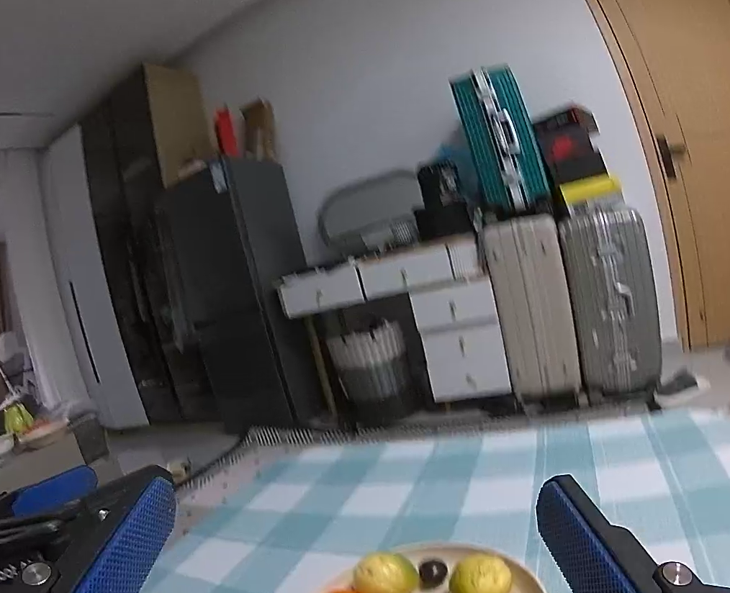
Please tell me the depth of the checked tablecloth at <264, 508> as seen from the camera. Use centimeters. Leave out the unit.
55.8

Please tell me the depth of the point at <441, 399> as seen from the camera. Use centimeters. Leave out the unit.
202.1

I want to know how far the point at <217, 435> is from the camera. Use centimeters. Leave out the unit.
256.6

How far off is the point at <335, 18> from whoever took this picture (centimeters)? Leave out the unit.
235.3

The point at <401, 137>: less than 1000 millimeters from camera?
no

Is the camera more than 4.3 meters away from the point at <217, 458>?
no

